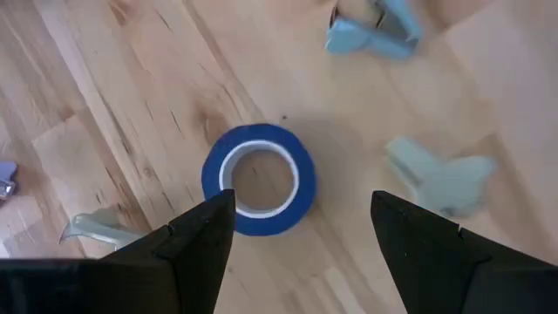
The z-distance from the camera to the blue remover at (375, 31) is 161 mm.
Depth aside, aligning with the blue remover at (375, 31) needs a move of 44 mm right and 69 mm up.
Distance from the fingertips to the blue tape roll at (260, 178): 70 mm.
